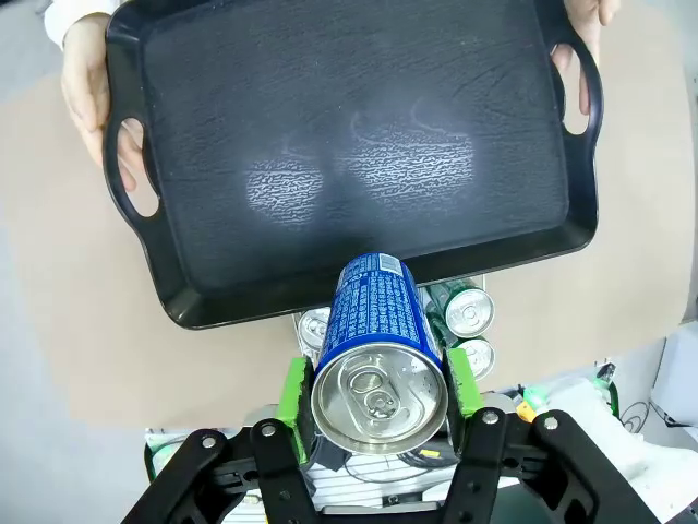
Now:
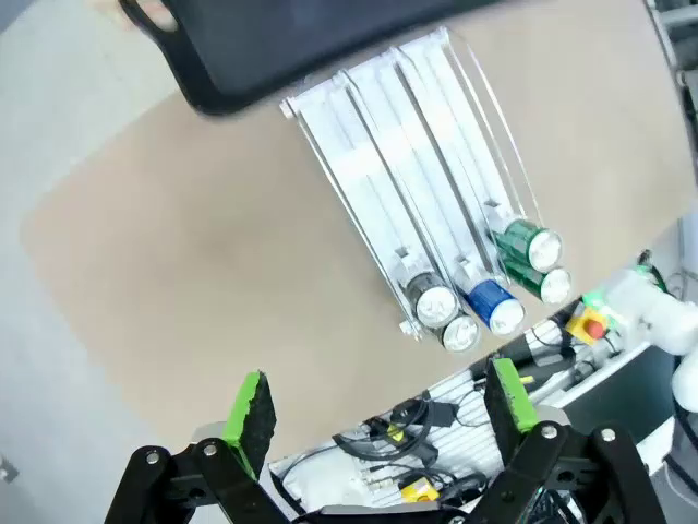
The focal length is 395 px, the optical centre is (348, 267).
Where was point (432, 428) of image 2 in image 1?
[315, 465]
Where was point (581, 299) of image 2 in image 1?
[522, 392]
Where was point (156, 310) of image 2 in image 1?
[74, 233]
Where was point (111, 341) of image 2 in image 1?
[29, 247]
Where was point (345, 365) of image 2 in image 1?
[230, 360]
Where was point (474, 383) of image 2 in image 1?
hidden
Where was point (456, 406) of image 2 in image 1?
[349, 453]
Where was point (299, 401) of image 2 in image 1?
[175, 378]
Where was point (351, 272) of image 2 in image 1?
hidden
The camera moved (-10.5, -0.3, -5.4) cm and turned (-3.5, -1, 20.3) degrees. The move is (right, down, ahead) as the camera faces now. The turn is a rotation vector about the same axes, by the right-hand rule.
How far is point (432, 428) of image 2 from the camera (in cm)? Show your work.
In image 1: (315, 465)
Lens distortion: too large to triangulate
Estimated depth: about 85.2 cm
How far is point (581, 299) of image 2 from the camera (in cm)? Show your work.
In image 1: (522, 392)
Lens distortion: too large to triangulate
Estimated depth: about 79.4 cm
